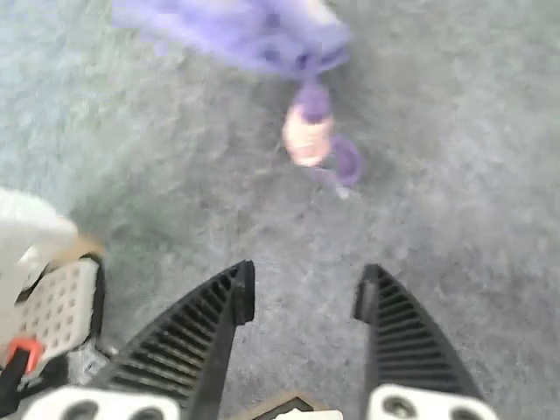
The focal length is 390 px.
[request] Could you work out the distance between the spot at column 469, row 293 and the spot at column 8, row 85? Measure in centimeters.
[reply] 36.4 centimetres
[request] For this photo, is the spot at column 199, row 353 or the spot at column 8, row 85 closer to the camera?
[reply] the spot at column 199, row 353
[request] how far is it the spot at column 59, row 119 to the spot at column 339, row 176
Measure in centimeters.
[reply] 20.9 centimetres
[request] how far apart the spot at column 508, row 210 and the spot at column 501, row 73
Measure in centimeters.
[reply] 9.7 centimetres
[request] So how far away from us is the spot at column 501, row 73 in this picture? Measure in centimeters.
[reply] 27.6 centimetres
